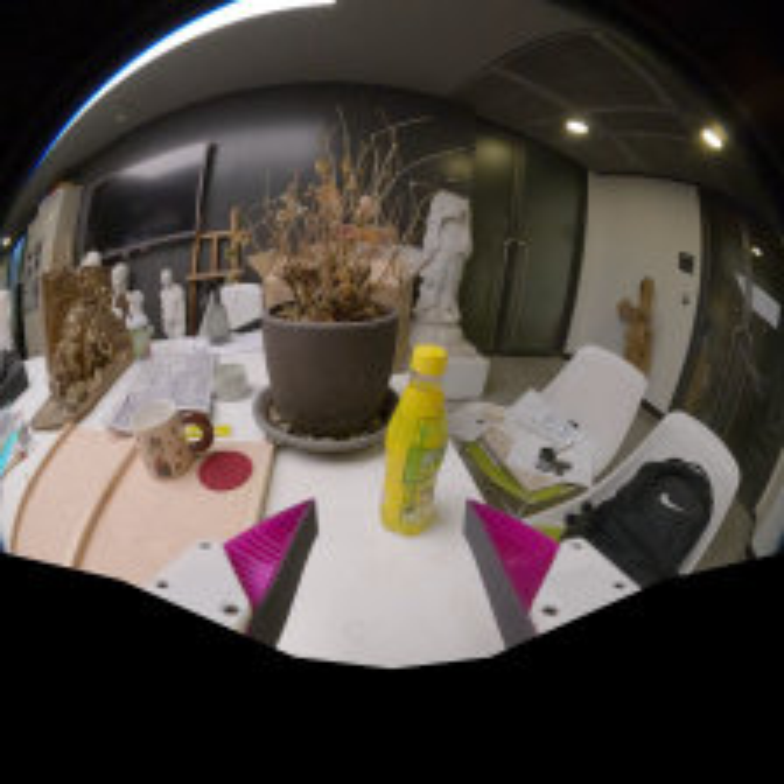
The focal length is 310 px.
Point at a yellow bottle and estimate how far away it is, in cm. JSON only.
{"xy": [418, 428], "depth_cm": 28.0}
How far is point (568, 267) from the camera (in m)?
3.048
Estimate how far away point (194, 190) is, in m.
1.633
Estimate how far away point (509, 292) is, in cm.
301.3
